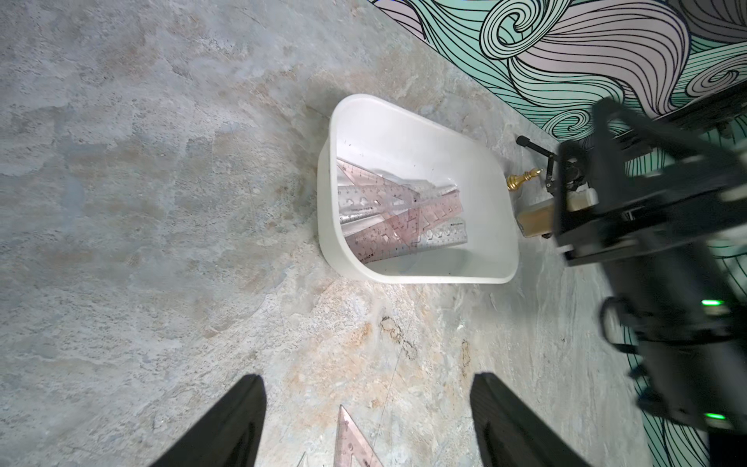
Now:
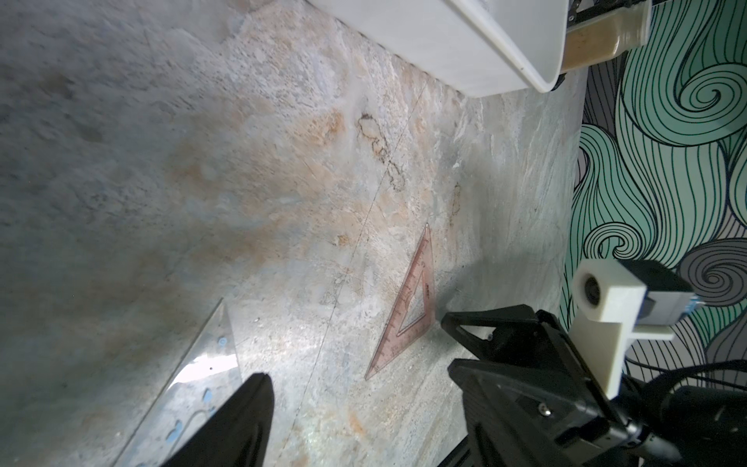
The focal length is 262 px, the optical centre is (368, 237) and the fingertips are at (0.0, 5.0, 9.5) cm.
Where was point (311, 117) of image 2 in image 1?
[352, 330]
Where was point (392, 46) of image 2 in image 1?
[398, 281]
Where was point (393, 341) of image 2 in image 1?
out of view
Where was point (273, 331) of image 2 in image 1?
out of view
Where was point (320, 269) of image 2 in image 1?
[360, 427]
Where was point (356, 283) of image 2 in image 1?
[386, 435]
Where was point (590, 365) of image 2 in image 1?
out of view
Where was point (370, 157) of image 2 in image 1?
[389, 342]
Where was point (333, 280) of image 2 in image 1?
[369, 434]
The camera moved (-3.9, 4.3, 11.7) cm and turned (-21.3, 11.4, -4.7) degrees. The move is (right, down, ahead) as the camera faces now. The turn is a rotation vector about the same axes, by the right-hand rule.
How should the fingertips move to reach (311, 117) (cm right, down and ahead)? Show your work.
In image 1: (352, 330)
Lens distortion: small, but non-square pixels can throw off triangulation
Estimated depth ≈ 13.6 cm
Right of the camera ≈ -3.0 cm
Down from the camera ≈ -5.9 cm
Offset = (right, down, depth) - fingertips = (-3.0, -5.9, 13.6) - (0.0, 5.0, 9.5) = (-3.0, -10.9, 4.1) cm
If I closed now, would that point be between the fingertips? no
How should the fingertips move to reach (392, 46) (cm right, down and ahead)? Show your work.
In image 1: (398, 281)
Lens distortion: small, but non-square pixels can throw off triangulation
Estimated depth ≈ 15.5 cm
Right of the camera ≈ 1.4 cm
Down from the camera ≈ -10.6 cm
Offset = (right, down, depth) - fingertips = (1.4, -10.6, 15.5) - (0.0, 5.0, 9.5) = (1.4, -15.6, 6.0) cm
If I closed now, would that point be between the fingertips? no
